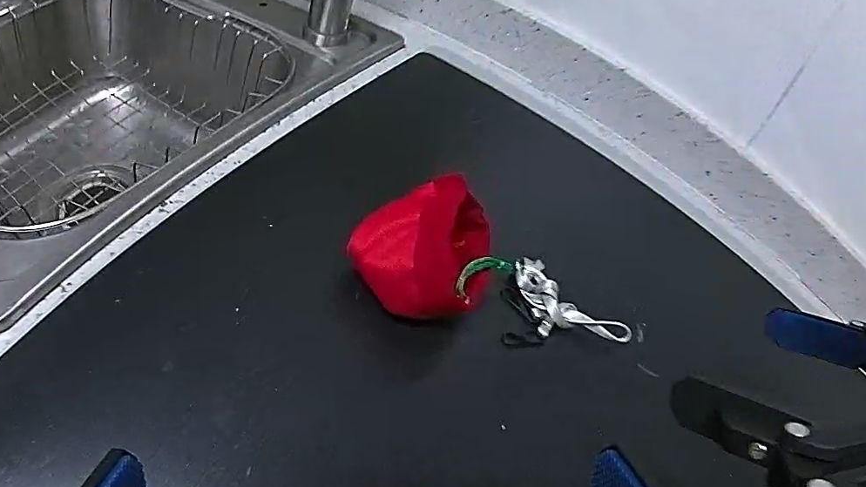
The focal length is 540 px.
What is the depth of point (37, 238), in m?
0.257
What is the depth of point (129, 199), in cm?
27.2
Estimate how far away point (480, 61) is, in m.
0.449
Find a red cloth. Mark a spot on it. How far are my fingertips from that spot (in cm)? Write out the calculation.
Where the fingertips would meet: pixel (362, 442), depth ≈ 13.1 cm
Red cloth: pixel (409, 247), depth ≈ 23.9 cm
Ahead = object depth − fingertip depth = 23.9 − 13.1 = 10.8 cm
Right of the fingertips ≈ 2.1 cm
Down from the fingertips ≈ -5.9 cm
Straight-line distance = √(ahead² + right² + down²) = √(10.8² + 2.1² + (-5.9)²) = 12.5 cm
